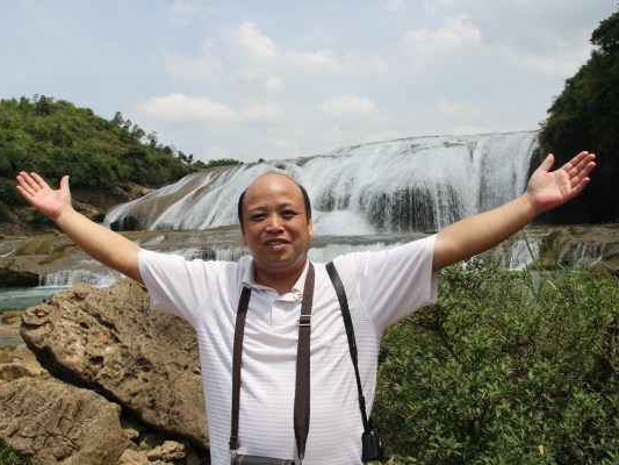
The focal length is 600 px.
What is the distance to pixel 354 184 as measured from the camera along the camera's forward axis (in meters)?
23.3

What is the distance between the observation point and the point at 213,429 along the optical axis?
5.62ft

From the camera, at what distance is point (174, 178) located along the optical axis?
48576 millimetres

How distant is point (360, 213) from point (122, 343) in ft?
58.7

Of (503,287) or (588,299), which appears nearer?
(588,299)

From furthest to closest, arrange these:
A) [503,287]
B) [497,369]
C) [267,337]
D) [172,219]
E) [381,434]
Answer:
[172,219] → [503,287] → [381,434] → [497,369] → [267,337]

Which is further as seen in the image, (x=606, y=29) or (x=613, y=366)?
(x=606, y=29)

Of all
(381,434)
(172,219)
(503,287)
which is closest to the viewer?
(381,434)

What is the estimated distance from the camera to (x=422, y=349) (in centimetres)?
309

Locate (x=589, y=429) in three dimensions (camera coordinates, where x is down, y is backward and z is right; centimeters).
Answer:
(76, -233, 108)

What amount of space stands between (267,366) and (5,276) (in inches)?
725

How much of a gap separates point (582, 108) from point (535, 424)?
64.0 ft

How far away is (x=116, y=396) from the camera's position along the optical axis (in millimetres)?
4123

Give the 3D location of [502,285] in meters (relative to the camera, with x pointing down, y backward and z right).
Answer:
(0.31, -3.55, 1.13)

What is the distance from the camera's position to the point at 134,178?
148 ft

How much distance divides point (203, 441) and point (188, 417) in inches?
7.5

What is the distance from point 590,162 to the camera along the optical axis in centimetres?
184

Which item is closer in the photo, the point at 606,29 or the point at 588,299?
the point at 588,299

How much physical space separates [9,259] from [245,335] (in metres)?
18.8

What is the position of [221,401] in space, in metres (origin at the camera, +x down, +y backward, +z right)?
(0.47, -1.68, -0.25)

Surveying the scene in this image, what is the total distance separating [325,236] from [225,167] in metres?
14.5

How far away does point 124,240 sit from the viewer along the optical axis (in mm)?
1992

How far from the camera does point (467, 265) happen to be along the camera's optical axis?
11.3 feet
